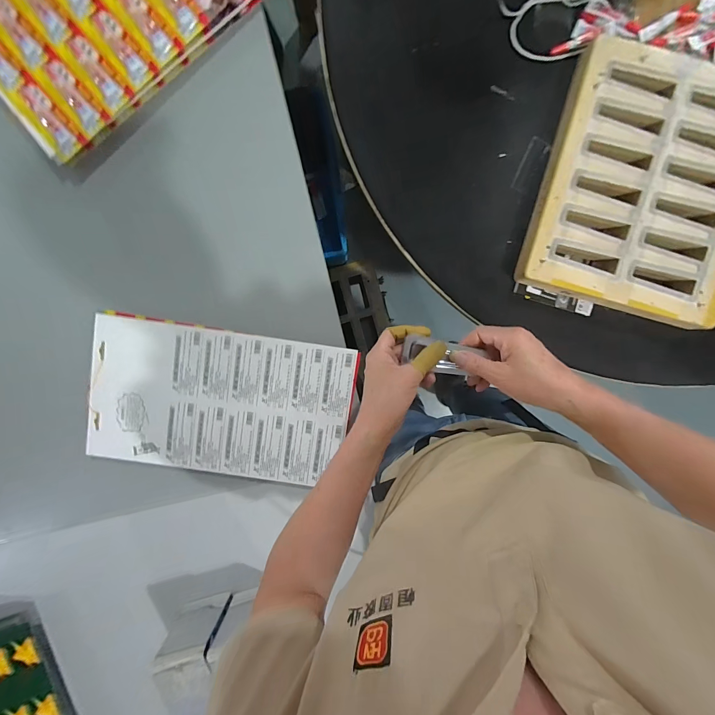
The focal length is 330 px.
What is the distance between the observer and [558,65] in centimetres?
47.7

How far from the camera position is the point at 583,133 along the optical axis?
0.451 metres

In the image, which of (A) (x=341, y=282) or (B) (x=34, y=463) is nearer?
(A) (x=341, y=282)

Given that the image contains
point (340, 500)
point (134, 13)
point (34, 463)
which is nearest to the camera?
point (340, 500)

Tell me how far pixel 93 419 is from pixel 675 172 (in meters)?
0.945

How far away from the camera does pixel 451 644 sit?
18.4cm

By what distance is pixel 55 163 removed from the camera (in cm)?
47.7

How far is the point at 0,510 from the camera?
0.880 metres

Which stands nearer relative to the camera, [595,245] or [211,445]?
[595,245]

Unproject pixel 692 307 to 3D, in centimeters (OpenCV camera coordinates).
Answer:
(48.0, -7.2, 46.9)

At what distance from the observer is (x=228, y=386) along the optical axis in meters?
0.528

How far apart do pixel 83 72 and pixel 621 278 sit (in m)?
0.812

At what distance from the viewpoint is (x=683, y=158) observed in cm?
45.3

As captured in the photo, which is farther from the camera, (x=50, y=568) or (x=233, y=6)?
(x=50, y=568)

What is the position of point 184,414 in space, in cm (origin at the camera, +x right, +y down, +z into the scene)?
(-28.2, 9.2, 53.3)

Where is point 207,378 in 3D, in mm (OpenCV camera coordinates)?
(-242, 33, 527)

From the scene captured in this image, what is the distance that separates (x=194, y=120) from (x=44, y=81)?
0.678ft

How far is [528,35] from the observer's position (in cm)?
47.2

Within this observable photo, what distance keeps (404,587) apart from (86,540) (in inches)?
55.93

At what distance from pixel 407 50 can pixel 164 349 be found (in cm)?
57.7

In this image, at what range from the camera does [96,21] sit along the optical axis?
0.447 metres

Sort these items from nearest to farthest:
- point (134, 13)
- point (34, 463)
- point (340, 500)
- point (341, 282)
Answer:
1. point (340, 500)
2. point (134, 13)
3. point (341, 282)
4. point (34, 463)

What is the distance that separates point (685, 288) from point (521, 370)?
0.360 m
